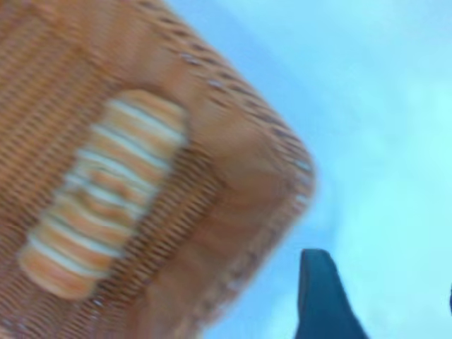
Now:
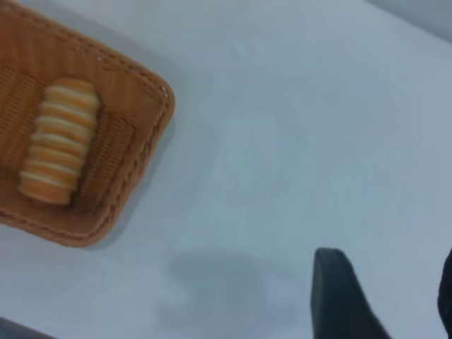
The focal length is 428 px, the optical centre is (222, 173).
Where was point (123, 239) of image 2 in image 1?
out of view
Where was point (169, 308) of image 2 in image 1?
out of view
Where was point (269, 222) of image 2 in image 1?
out of view
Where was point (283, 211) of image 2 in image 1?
out of view
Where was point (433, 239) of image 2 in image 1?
out of view
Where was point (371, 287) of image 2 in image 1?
out of view
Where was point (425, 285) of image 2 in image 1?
out of view
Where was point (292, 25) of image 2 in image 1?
out of view
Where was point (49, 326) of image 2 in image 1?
out of view
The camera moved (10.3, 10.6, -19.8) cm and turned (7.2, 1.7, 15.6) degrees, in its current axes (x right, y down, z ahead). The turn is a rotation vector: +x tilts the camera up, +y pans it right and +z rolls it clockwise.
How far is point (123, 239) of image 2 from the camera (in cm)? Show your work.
Match in image 1: out of view, so can't triangulate
Depth by eye ≈ 52.2 cm
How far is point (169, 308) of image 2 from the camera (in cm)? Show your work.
Match in image 1: out of view, so can't triangulate
Depth by eye ≈ 51.6 cm
